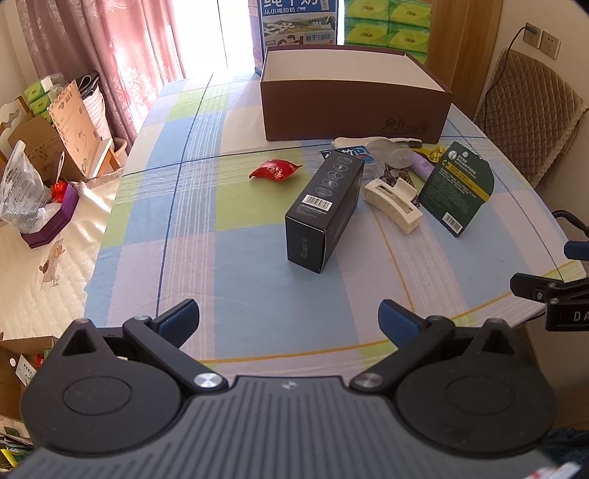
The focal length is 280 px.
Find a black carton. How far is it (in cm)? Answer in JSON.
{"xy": [316, 220], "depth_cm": 25.3}
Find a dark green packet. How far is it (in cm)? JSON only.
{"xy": [461, 183], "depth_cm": 29.7}
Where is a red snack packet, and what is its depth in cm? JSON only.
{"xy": [277, 170], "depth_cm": 39.2}
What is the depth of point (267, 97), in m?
0.41
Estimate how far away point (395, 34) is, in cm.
59.6
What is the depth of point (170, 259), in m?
0.34
